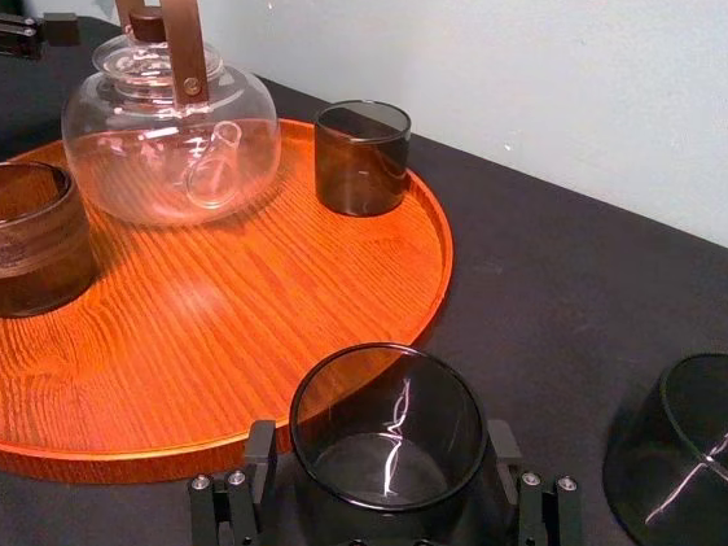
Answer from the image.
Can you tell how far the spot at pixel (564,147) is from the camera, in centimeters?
Roughly 41.4 centimeters.
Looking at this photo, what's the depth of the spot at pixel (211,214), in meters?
Roughly 0.329 meters.
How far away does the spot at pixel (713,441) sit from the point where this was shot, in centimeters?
Roughly 21.4 centimeters.
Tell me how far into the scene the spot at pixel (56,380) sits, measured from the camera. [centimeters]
Roughly 23.9 centimeters.
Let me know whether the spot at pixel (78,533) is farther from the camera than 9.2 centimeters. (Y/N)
Y.
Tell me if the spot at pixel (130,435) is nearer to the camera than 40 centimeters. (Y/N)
Y.
